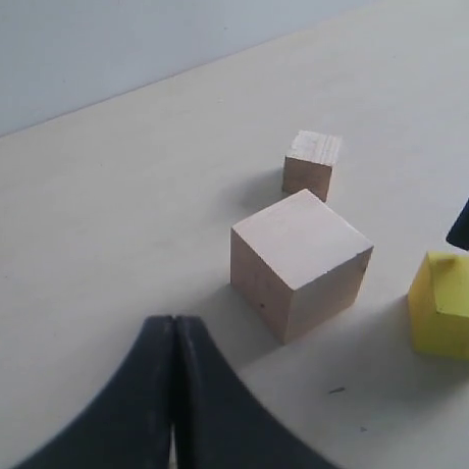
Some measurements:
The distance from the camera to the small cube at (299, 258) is 38.6 cm.
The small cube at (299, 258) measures 10.7 cm across.
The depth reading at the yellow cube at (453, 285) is 38.2 cm.
